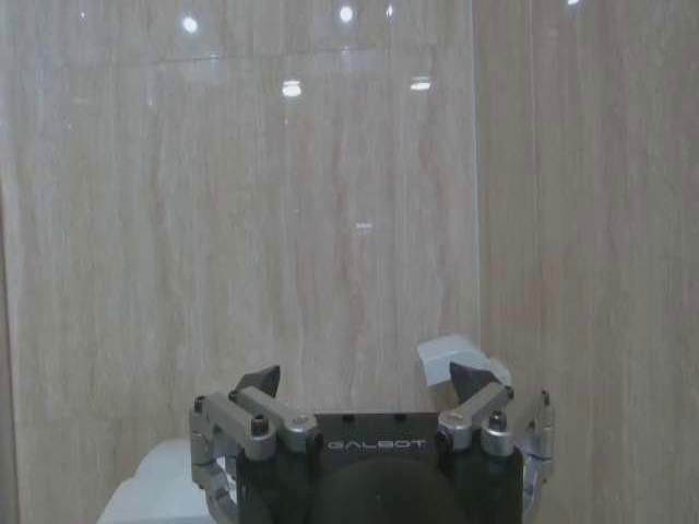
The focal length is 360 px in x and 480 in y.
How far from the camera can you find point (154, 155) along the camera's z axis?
78.4cm

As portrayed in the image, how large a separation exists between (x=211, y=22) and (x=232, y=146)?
20.9cm

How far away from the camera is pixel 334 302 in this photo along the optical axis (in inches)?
30.87

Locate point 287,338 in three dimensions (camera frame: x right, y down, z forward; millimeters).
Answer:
(-149, 122, 782)

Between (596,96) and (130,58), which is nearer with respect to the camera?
(596,96)

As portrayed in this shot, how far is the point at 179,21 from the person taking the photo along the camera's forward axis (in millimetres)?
777

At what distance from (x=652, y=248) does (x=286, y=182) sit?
0.641 meters

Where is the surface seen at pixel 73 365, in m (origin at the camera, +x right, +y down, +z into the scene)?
(-0.625, 0.167, 0.774)

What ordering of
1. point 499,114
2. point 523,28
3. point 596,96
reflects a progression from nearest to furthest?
1. point 596,96
2. point 523,28
3. point 499,114

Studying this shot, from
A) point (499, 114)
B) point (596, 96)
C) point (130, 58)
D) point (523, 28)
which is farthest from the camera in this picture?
point (130, 58)

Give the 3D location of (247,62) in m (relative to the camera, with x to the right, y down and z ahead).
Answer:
(-0.238, -0.336, 0.779)

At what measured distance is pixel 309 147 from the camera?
78.5 centimetres

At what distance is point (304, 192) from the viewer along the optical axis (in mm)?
787

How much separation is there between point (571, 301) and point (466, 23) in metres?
0.546

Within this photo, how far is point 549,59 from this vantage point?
1.601 ft

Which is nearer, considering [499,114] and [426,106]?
[499,114]

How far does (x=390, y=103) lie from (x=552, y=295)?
460 millimetres

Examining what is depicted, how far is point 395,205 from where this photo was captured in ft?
2.575

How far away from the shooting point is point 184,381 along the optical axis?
77.5 centimetres

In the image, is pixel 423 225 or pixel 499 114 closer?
pixel 499 114

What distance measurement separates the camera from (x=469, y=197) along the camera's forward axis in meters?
0.780

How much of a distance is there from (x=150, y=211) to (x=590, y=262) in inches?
32.56

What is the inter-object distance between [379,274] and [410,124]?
0.843 ft
